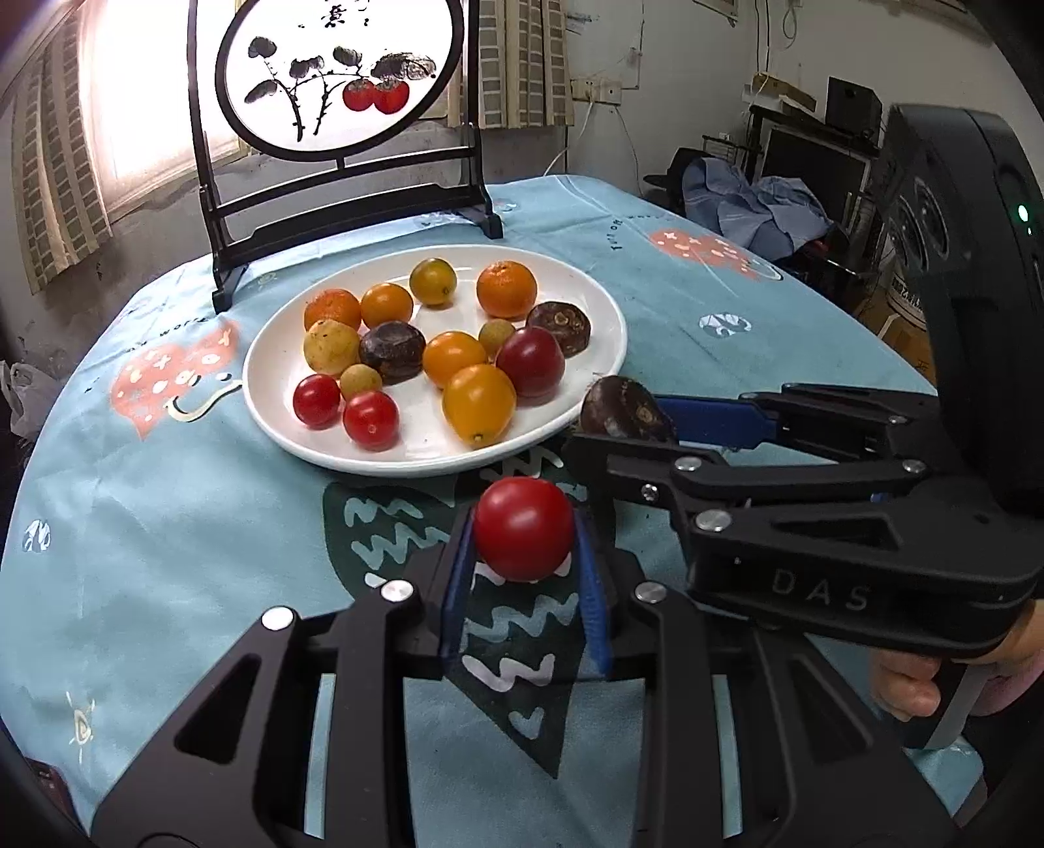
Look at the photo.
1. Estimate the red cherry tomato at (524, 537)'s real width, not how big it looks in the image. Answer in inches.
approx. 1.1 in
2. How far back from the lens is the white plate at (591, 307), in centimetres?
approx. 28.4 cm
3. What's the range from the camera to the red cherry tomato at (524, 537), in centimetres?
approx. 10.4 cm
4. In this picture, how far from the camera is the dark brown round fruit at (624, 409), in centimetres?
approx. 13.4 cm
